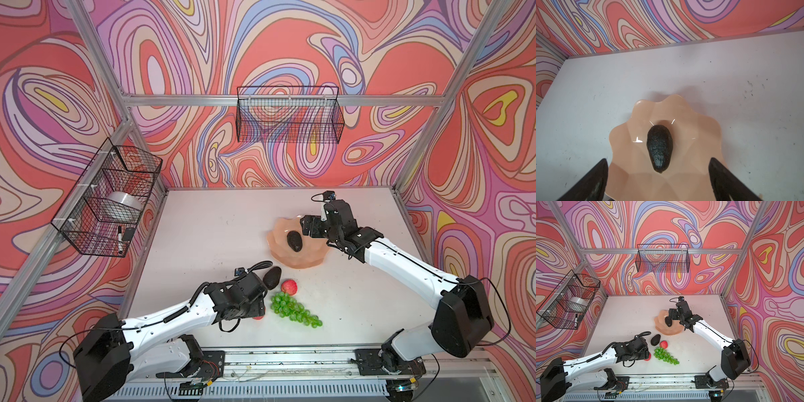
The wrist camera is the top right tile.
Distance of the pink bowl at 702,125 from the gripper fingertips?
~16.9 cm.
